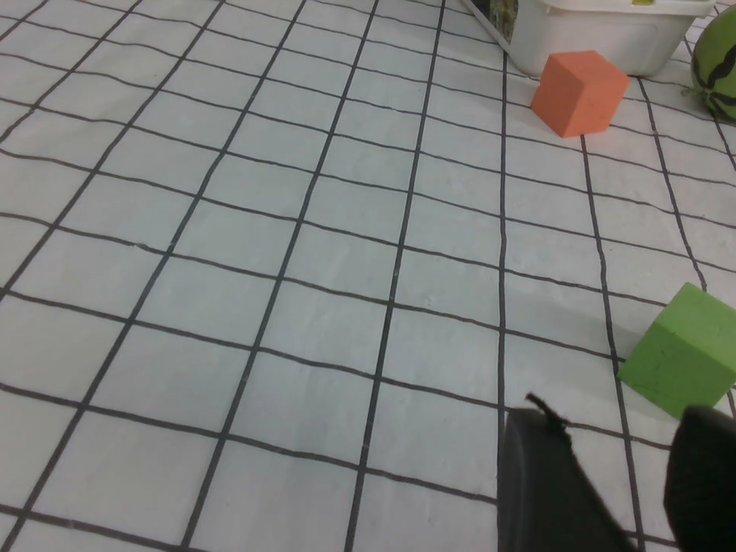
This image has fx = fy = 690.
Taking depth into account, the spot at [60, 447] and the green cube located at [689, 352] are 22.1 centimeters apart.
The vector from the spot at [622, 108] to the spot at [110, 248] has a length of 34.3 centimeters.
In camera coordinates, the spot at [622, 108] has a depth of 46.5 centimeters.
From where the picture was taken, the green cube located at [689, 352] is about 26.1 centimeters away.
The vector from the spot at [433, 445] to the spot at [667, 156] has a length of 28.2 centimeters.
